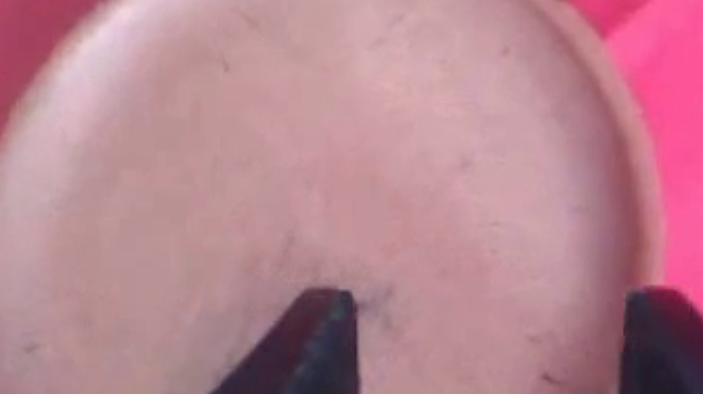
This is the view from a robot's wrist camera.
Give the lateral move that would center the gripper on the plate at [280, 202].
left by 4.5 centimetres
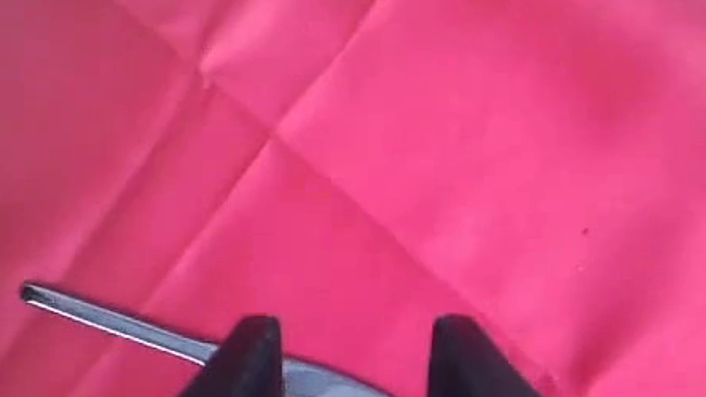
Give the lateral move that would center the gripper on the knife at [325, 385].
left by 1.1 centimetres
